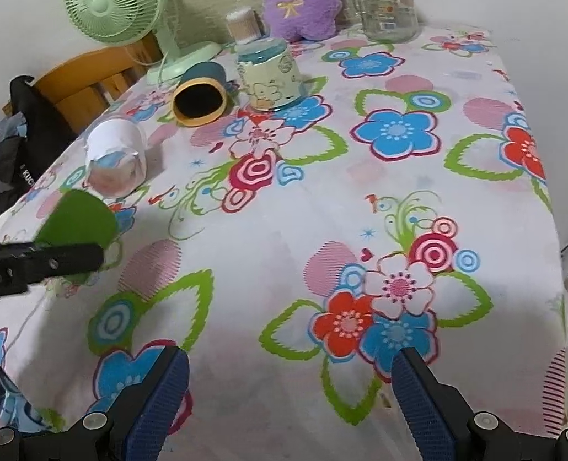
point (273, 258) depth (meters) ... 0.221
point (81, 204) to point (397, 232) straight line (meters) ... 0.208
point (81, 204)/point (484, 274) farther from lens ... point (81, 204)
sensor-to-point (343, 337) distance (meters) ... 0.170
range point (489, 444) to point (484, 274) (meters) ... 0.135
